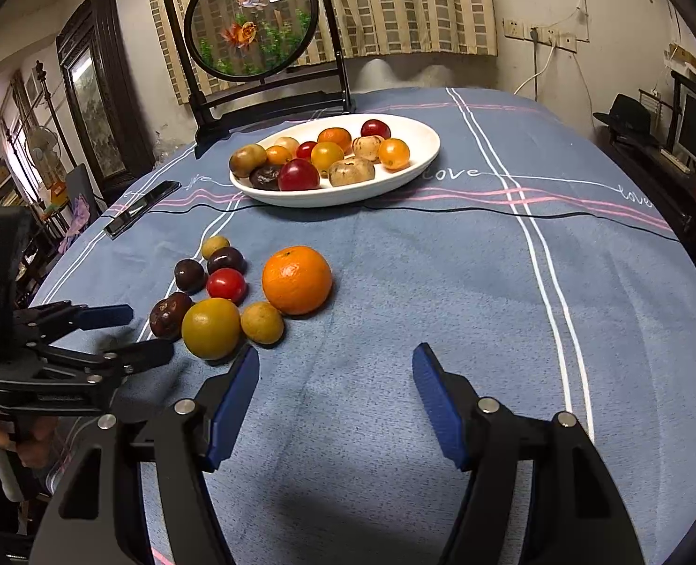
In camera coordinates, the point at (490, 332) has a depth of 15.5 centimeters.
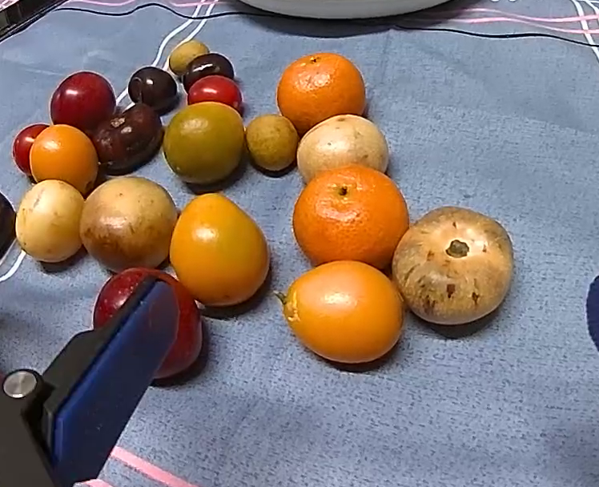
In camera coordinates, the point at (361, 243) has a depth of 17.5 centimeters.
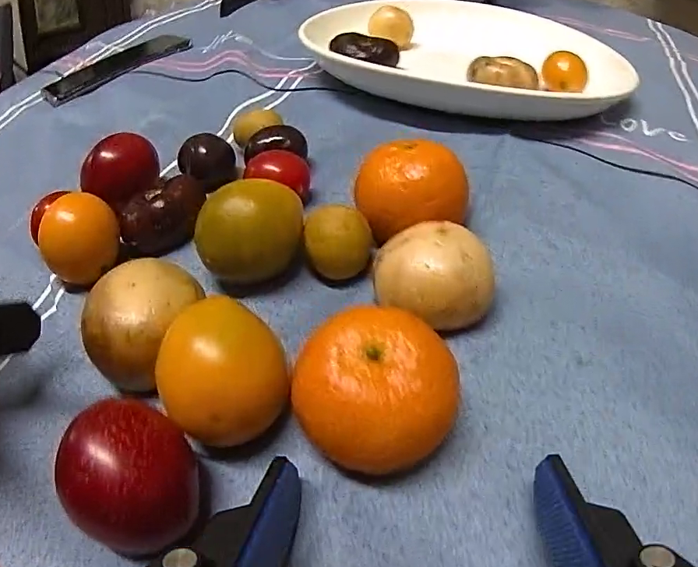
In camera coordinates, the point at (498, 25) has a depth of 39.3 centimeters.
